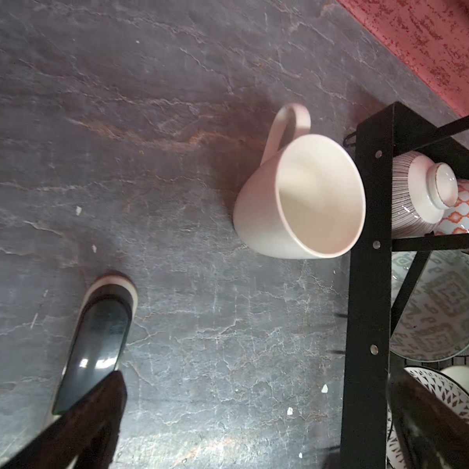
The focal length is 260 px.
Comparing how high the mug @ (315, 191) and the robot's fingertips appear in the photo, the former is higher.
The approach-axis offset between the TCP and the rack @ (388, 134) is 23.7 centimetres.
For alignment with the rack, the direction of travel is right.
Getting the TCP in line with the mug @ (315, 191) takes 5.5 centimetres to the right and 1.4 centimetres up.
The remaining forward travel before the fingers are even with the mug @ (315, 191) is 16.1 centimetres.
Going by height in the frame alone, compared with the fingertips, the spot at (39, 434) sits lower.
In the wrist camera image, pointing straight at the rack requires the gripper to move up.
